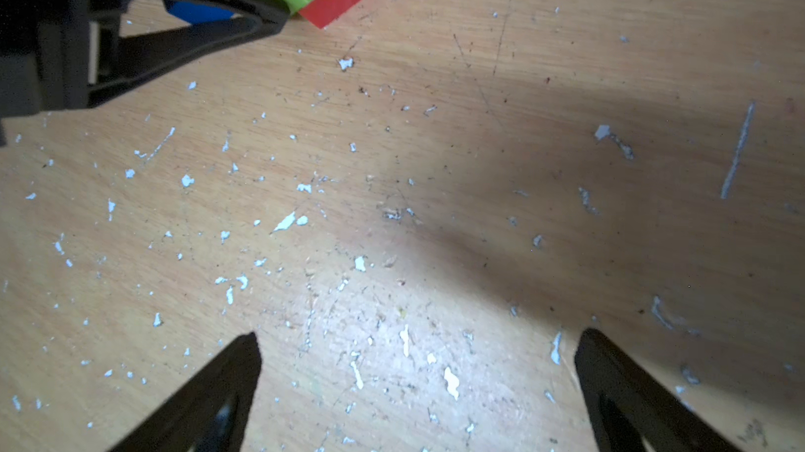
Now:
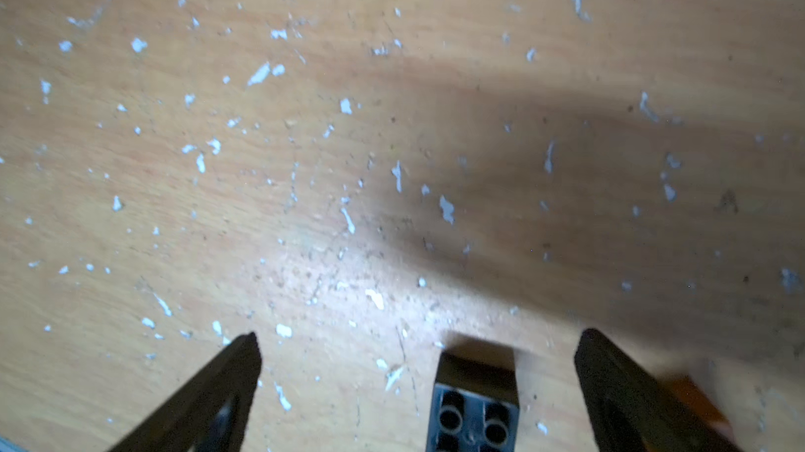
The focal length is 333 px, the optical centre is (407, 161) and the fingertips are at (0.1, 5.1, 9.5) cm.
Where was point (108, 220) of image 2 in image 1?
[148, 334]
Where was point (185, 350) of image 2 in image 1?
out of view
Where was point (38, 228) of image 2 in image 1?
[92, 330]
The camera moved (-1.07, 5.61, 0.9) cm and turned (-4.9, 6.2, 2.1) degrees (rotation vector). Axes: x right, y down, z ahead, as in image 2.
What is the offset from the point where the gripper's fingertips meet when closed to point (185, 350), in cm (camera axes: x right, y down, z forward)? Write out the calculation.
Same point in image 1: out of view, so can't triangulate
Estimated depth: about 17.1 cm
Right of the camera: about -11.5 cm
Down from the camera: about 9.1 cm
Offset = (right, down, depth) - fingertips = (-11.5, 9.1, 17.1) - (0.1, 5.1, 9.5) = (-11.6, 4.0, 7.6) cm
Would the fingertips close on that exact spot? no
